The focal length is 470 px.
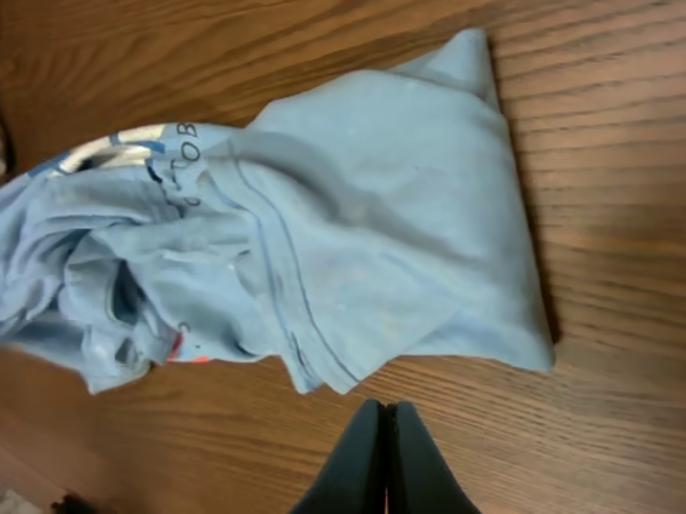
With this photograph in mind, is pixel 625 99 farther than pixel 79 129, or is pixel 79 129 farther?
pixel 79 129

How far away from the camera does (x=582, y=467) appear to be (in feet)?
0.752

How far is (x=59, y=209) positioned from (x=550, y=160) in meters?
0.314

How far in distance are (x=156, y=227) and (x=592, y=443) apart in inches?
11.77

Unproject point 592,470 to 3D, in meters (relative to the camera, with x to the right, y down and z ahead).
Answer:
(0.128, 0.110, 0.227)

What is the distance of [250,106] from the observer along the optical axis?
29.9cm

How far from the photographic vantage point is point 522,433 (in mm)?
244

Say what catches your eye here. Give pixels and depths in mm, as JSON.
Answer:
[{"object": "shirt", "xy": [359, 214], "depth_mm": 252}]

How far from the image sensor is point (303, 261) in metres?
0.276

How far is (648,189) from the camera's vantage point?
0.614 ft

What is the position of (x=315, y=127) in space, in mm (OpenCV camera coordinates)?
(-15, -71, 258)

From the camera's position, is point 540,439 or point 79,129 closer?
point 540,439

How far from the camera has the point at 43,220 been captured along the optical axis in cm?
34.3

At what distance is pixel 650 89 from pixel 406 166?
0.112m

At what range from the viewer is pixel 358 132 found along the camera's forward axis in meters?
0.245

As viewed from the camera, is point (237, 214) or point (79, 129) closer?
point (237, 214)

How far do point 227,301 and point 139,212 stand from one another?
0.282ft

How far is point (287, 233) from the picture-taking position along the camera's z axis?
276mm
